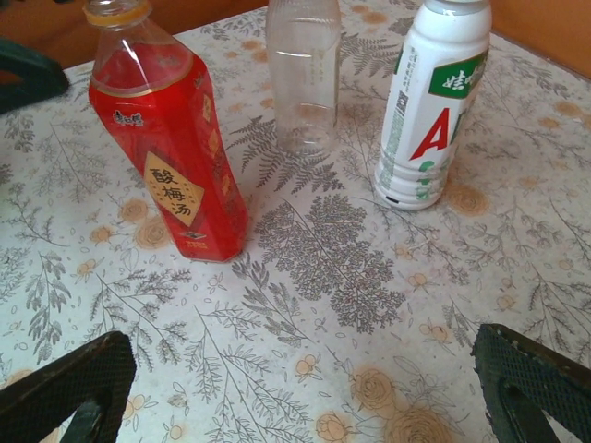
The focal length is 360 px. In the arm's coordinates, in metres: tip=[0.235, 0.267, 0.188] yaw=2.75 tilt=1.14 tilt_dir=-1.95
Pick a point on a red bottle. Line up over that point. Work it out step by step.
Red bottle: at (150, 94)
Spot straight below the gripper: (312, 441)
Error right in the image ≈ -0.077 m
Error up in the image ≈ 0.135 m
Image right, in the arm's axes = (cos(yaw), sin(yaw)) = (cos(2.75), sin(2.75)) = (-0.924, 0.382)
Image up, in the arm's axes = (-sin(yaw), cos(yaw)) = (-0.382, -0.924)
Move = error right · image right + error up · image up = -0.077 · (-0.924, 0.382) + 0.135 · (-0.382, -0.924) = (0.020, -0.154) m
Target = tip + move = (0.235, 0.267) + (0.020, -0.154) = (0.255, 0.113) m
Length of the move = √(0.020² + (-0.154)²) = 0.155 m
Lined up to begin with (within 0.02 m)? 0.155 ≥ 0.02, so no
